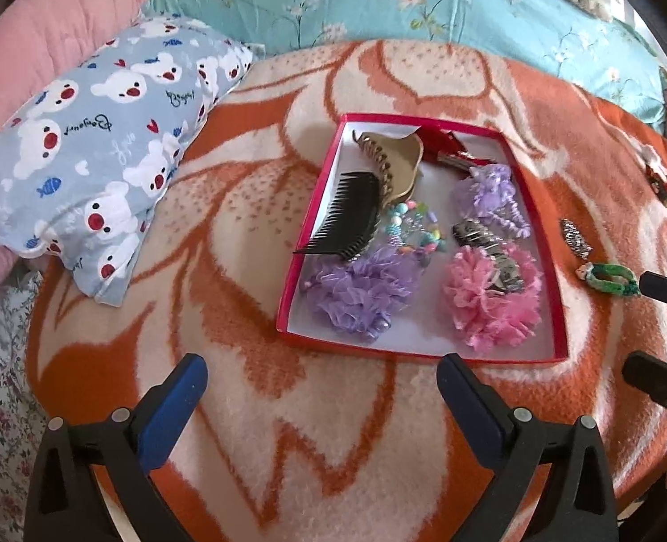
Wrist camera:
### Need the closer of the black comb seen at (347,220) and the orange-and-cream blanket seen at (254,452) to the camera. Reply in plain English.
Of the black comb seen at (347,220) and the orange-and-cream blanket seen at (254,452), the shallower in depth is the orange-and-cream blanket.

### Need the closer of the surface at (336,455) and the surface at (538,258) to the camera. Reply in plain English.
Of the surface at (336,455) and the surface at (538,258), the shallower in depth is the surface at (336,455).

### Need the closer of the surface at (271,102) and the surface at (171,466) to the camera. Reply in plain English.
Of the surface at (271,102) and the surface at (171,466), the shallower in depth is the surface at (171,466).

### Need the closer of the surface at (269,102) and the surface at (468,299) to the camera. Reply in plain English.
Of the surface at (269,102) and the surface at (468,299), the shallower in depth is the surface at (468,299).

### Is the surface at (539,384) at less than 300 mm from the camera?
Yes.

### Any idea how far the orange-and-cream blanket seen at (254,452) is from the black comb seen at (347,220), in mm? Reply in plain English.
The distance from the orange-and-cream blanket seen at (254,452) to the black comb seen at (347,220) is 195 mm.

